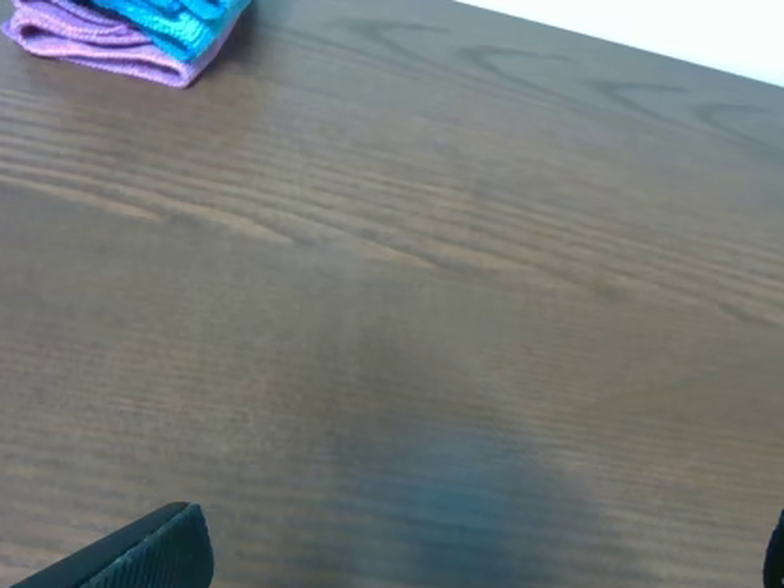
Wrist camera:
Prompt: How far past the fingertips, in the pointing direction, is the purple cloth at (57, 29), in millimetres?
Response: 307

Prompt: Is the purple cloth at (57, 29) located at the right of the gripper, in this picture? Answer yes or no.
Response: no

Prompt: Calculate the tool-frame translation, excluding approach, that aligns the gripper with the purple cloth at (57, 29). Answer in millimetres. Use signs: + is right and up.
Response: -242, 72

